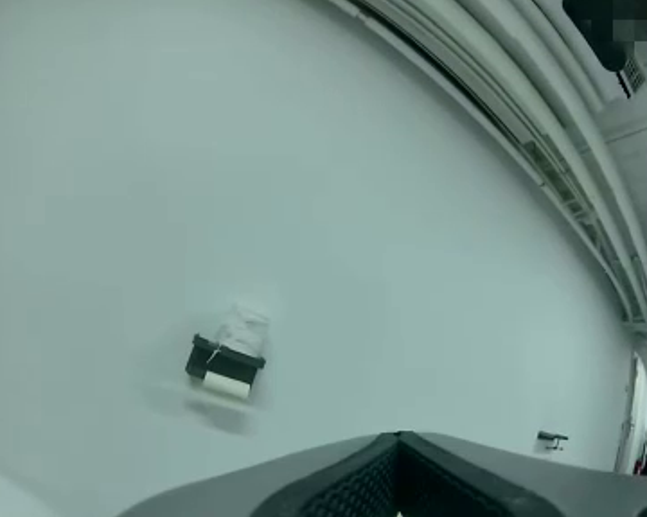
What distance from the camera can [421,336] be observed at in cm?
84.6

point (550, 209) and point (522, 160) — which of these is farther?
point (550, 209)

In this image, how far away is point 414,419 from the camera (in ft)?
2.497

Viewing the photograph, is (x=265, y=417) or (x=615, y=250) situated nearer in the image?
(x=265, y=417)

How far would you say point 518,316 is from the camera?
107.3cm

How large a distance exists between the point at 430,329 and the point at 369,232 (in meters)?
0.398

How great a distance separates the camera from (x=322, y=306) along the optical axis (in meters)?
0.752

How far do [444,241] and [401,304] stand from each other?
335mm

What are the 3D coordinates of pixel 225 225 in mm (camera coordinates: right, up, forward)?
(-251, 88, 711)

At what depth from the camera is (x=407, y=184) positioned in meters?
0.972

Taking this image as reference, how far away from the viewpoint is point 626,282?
1565 millimetres

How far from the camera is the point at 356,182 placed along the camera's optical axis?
889 millimetres

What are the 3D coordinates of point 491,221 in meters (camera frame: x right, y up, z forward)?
(0.779, 0.202, 1.133)

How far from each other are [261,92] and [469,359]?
1205 millimetres

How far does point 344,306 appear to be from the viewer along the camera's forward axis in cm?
77.3

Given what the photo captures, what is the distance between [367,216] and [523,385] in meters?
1.137

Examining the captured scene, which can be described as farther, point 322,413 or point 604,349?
point 604,349

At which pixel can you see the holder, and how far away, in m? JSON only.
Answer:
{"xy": [223, 361], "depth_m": 0.557}
